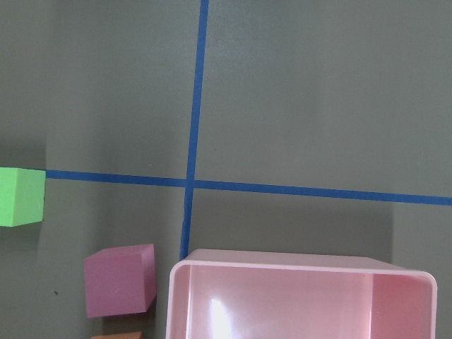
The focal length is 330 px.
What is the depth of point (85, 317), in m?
0.393
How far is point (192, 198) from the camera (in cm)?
40.4
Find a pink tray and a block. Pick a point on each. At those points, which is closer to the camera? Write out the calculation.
Pink tray: at (229, 294), depth ≈ 39.8 cm
Block: at (22, 186), depth ≈ 35.1 cm
Depths: 35.1 < 39.8
Closer: block
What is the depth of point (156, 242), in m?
0.400
